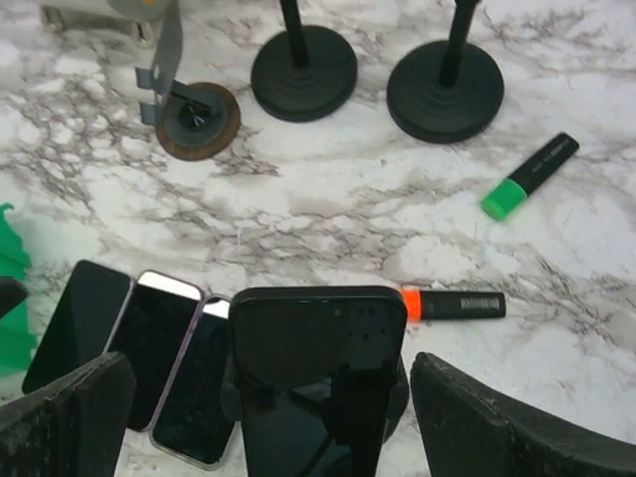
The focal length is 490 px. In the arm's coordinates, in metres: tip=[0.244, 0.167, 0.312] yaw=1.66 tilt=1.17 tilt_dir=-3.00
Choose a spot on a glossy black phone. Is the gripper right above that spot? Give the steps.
Glossy black phone: pixel (315, 350)
Spot straight below the gripper: (300, 391)
Gap right in the image ≈ 0.008 m
Gap up in the image ≈ 0.015 m
Image right, in the arm's axes = (cos(yaw), sin(yaw)) = (cos(1.66), sin(1.66)) = (-0.089, 0.996)
Image up, in the arm's axes = (-sin(yaw), cos(yaw)) = (-0.996, -0.089)
Move = gap right × image right + gap up × image up = 0.008 × (-0.089, 0.996) + 0.015 × (-0.996, -0.089) = (-0.016, 0.007) m
Target = tip + move = (0.244, 0.167) + (-0.016, 0.007) = (0.228, 0.174) m
Distance to move = √((-0.016)² + 0.007²) = 0.017 m
Lined up (within 0.02 m)? 0.017 < 0.02, so yes
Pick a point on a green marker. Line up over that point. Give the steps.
Green marker: pixel (541, 166)
Spot straight below the gripper: (300, 391)
Gap right in the image ≈ 0.202 m
Gap up in the image ≈ 0.218 m
Image right, in the arm's axes = (cos(yaw), sin(yaw)) = (cos(1.66), sin(1.66)) = (-0.089, 0.996)
Image up, in the arm's axes = (-sin(yaw), cos(yaw)) = (-0.996, -0.089)
Move = gap right × image right + gap up × image up = 0.202 × (-0.089, 0.996) + 0.218 × (-0.996, -0.089) = (-0.235, 0.182) m
Target = tip + move = (0.244, 0.167) + (-0.235, 0.182) = (0.009, 0.349) m
Distance to move = √((-0.235)² + 0.182²) = 0.297 m
Already lined up (within 0.02 m)? 0.297 ≥ 0.02, so no
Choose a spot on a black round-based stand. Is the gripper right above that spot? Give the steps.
Black round-based stand: pixel (445, 93)
Spot straight below the gripper: (300, 391)
Gap right in the image ≈ 0.125 m
Gap up in the image ≈ 0.301 m
Image right, in the arm's axes = (cos(yaw), sin(yaw)) = (cos(1.66), sin(1.66)) = (-0.089, 0.996)
Image up, in the arm's axes = (-sin(yaw), cos(yaw)) = (-0.996, -0.089)
Move = gap right × image right + gap up × image up = 0.125 × (-0.089, 0.996) + 0.301 × (-0.996, -0.089) = (-0.311, 0.098) m
Target = tip + move = (0.244, 0.167) + (-0.311, 0.098) = (-0.067, 0.265) m
Distance to move = √((-0.311)² + 0.098²) = 0.326 m
Lined up (within 0.02 m)? 0.326 ≥ 0.02, so no
